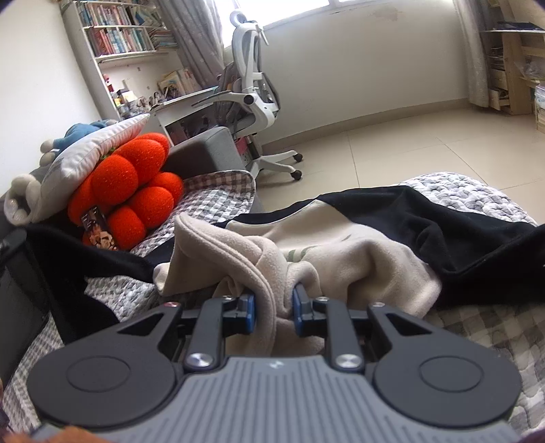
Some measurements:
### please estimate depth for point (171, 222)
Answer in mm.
625 mm.

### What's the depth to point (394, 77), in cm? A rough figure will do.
167 cm.

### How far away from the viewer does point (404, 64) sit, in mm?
1574 mm.

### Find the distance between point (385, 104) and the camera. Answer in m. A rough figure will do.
1.83 m.

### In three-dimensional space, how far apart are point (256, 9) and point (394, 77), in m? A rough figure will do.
1.32 m.

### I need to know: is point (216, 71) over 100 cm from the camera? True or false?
True.

